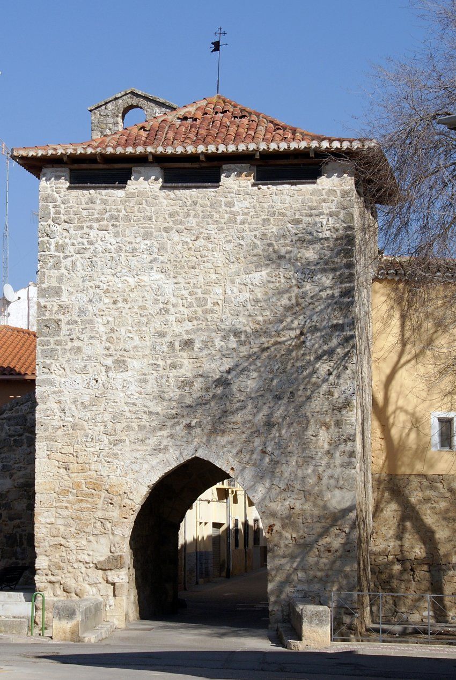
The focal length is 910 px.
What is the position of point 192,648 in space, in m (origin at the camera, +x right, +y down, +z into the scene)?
(-0.43, 3.73, 10.92)

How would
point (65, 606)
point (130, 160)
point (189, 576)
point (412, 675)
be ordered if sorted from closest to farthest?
point (412, 675), point (65, 606), point (130, 160), point (189, 576)

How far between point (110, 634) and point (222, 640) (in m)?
1.48

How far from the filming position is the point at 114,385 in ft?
41.9

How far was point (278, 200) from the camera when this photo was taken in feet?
42.5

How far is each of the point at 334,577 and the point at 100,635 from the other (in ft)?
10.4

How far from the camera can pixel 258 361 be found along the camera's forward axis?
41.5 feet

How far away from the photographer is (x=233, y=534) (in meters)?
31.2

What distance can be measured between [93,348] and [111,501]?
2.16m

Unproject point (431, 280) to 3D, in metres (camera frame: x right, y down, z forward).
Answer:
(2.63, -0.77, 11.68)

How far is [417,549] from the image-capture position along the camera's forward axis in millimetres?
14555

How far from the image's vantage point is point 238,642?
37.8 feet

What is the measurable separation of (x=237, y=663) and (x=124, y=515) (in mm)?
3481

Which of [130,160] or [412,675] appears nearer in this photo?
[412,675]

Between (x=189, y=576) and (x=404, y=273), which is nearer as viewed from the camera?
(x=404, y=273)

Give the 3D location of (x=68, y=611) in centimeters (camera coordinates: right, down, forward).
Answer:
(-195, 332, 1109)

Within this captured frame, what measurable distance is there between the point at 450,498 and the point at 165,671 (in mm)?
7215

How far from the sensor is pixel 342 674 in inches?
342

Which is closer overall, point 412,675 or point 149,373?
point 412,675

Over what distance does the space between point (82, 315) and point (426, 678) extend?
6933 millimetres

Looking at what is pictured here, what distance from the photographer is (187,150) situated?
500 inches

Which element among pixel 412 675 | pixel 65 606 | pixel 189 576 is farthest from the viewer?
pixel 189 576

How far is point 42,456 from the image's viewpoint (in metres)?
12.8
